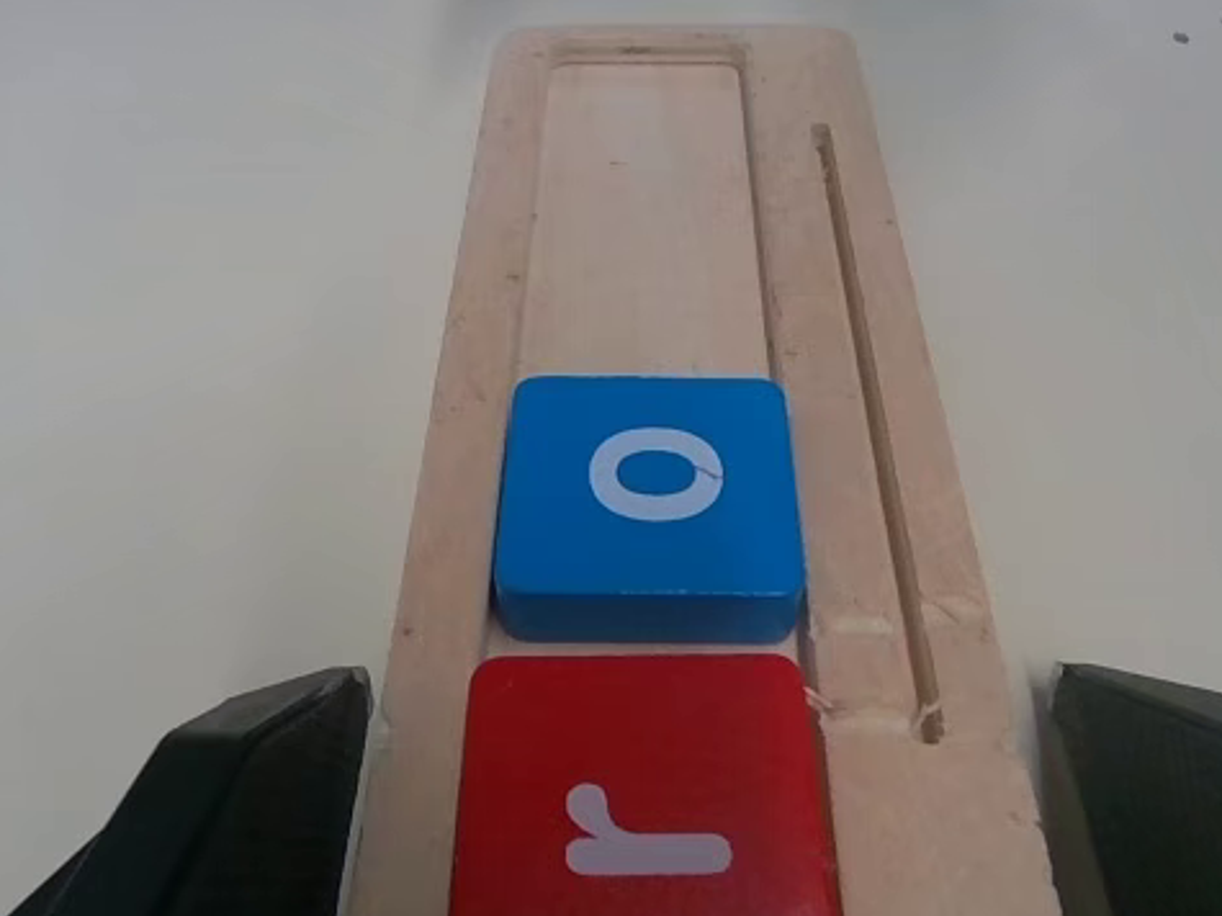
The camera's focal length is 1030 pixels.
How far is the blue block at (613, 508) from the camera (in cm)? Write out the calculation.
True span ~ 2.9 cm
Opposite edges: (501, 506), (797, 512)
Apparent span = sqrt((797 - 501)**2 + (512 - 506)**2) = 296 px
Depth = focal length * true span / apparent span = 1030 * 2.9 / 296 = 10.1 cm
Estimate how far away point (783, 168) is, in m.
0.147
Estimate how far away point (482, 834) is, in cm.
8.3
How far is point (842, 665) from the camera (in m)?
0.097
